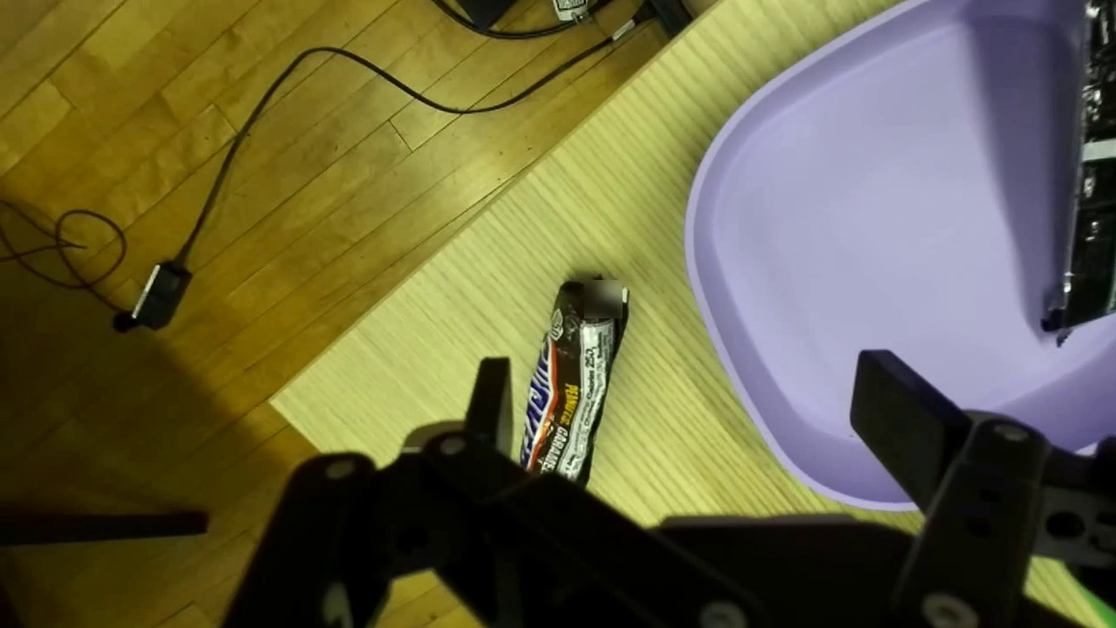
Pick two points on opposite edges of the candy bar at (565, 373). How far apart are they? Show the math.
True span ≈ 3.1 cm
Opposite edges: (536, 366), (608, 384)
Span in the image = √((608 − 536)² + (384 − 366)²) = 74 px
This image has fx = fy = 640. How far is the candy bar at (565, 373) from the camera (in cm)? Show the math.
Distance = focal length × true span / span in the image = 640 × 3.1 / 74 = 26.8 cm
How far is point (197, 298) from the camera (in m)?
1.045
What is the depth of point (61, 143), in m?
0.980
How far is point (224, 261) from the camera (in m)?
1.024
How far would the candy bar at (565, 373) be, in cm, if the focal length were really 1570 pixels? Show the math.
Distance = focal length × true span / span in the image = 1570 × 3.1 / 74 = 65.8 cm
